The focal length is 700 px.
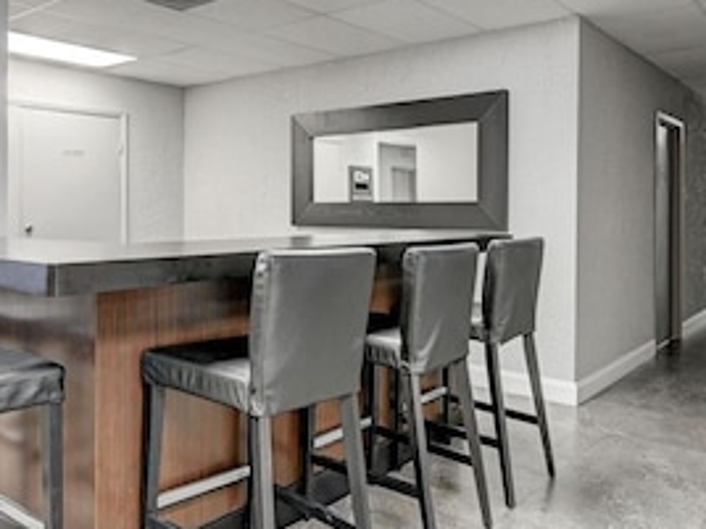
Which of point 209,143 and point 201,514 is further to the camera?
point 209,143

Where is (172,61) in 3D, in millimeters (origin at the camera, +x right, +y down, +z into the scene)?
(-1513, -1697, 5588)

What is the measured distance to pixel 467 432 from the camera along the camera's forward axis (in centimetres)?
271

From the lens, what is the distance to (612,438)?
3.91m

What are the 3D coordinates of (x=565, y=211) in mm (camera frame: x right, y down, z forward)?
(1329, -352, 4518)

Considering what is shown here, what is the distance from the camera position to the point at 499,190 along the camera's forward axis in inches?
187

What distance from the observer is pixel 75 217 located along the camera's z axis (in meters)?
5.95

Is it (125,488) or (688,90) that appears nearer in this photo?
(125,488)

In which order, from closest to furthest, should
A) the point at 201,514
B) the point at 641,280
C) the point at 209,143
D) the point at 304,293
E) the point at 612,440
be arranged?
the point at 304,293 < the point at 201,514 < the point at 612,440 < the point at 641,280 < the point at 209,143

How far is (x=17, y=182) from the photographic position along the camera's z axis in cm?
549

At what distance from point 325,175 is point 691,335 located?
13.2 feet

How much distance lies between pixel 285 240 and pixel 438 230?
2.38 meters

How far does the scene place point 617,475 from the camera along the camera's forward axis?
3.37 meters

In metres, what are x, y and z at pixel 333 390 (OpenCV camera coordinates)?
(-0.06, 0.35, 2.02)

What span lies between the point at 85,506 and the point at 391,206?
3.68m

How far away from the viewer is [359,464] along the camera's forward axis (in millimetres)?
2046

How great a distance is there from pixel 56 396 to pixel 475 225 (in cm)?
353

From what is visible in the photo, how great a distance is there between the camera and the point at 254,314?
5.95ft

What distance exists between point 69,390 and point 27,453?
0.34 metres

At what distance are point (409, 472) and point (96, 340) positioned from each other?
5.90 feet

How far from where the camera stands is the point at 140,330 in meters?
2.13

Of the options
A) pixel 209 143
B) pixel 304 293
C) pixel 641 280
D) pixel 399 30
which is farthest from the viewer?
pixel 209 143

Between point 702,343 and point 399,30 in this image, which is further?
point 702,343
